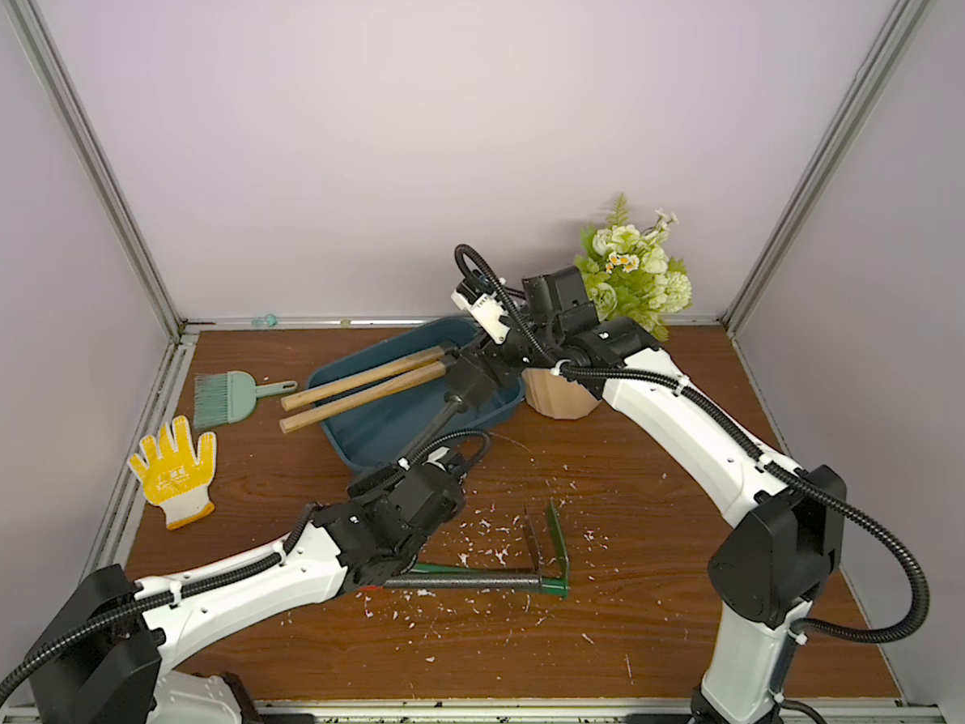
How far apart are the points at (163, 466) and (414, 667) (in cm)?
54.7
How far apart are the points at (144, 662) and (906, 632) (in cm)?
55.1
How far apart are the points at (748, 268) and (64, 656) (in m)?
1.23
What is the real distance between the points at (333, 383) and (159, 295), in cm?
43.4
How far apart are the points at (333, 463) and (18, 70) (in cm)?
73.0
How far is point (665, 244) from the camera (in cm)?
87.6
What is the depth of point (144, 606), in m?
0.44
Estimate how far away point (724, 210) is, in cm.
106.7
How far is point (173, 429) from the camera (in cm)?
107.1
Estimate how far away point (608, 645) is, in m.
0.83
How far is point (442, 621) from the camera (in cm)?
84.9
